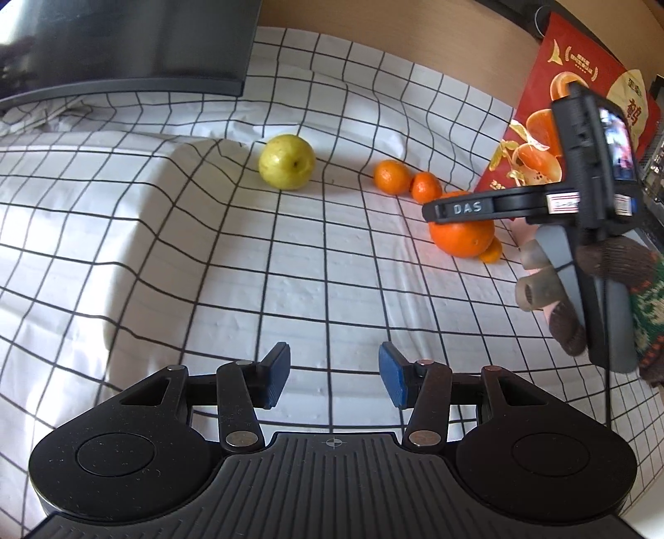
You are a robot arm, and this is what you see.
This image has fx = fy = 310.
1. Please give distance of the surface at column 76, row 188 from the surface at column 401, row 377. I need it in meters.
0.283
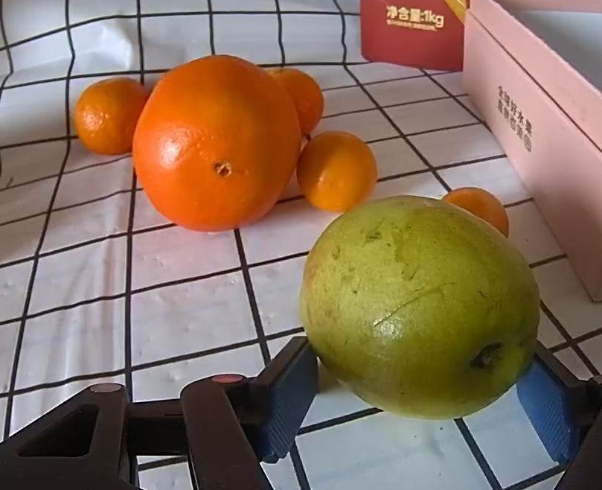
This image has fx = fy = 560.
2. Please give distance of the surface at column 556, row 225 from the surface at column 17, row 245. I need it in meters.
0.241
